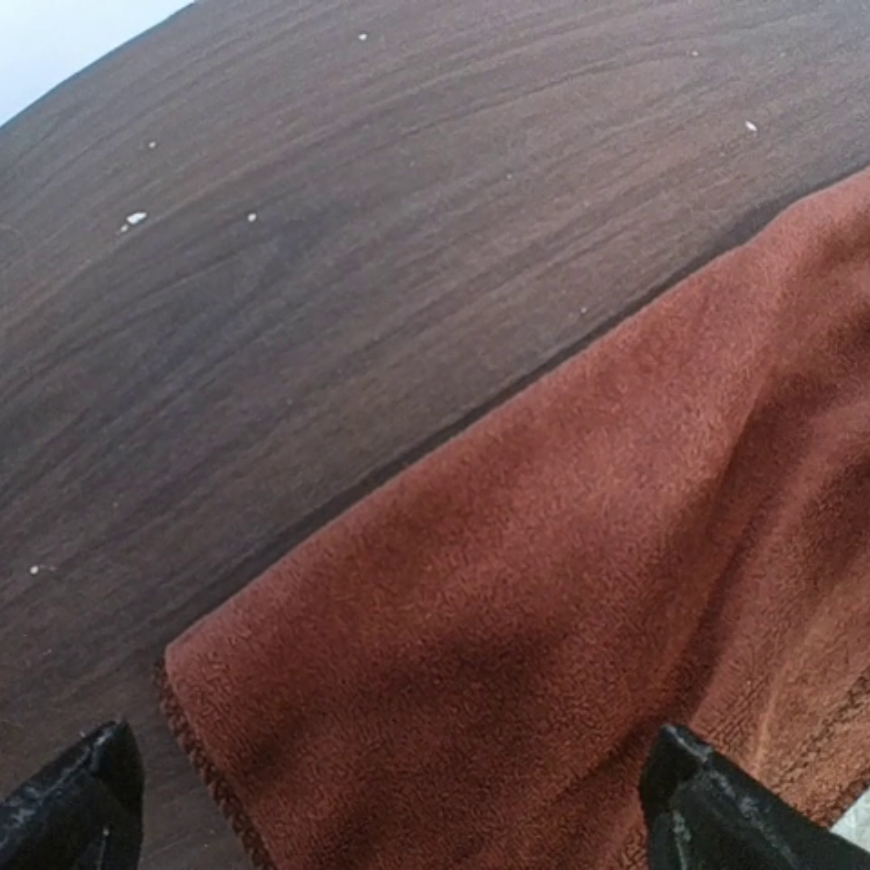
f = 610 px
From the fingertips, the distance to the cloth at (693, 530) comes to 89 millimetres.
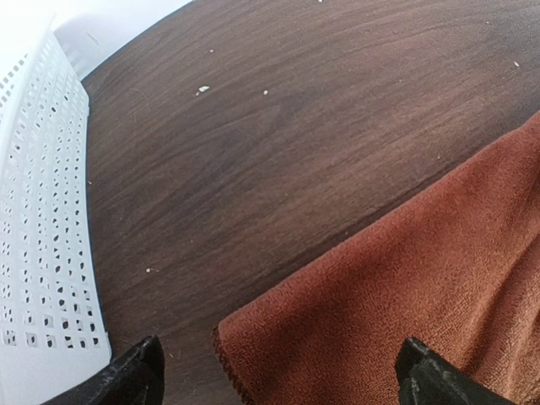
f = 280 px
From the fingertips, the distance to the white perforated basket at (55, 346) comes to 113 millimetres.
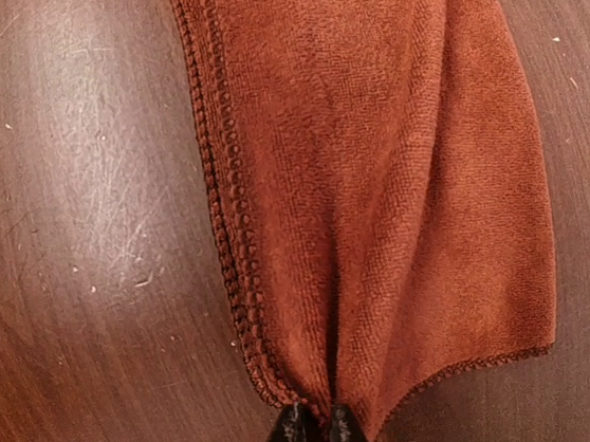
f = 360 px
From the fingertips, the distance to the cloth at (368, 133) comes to 98 millimetres.
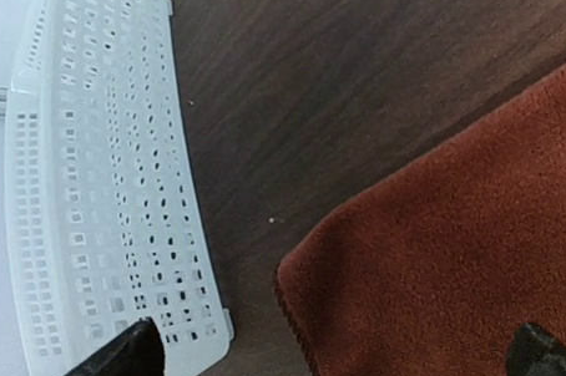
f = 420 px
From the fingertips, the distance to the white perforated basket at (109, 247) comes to 130 millimetres.
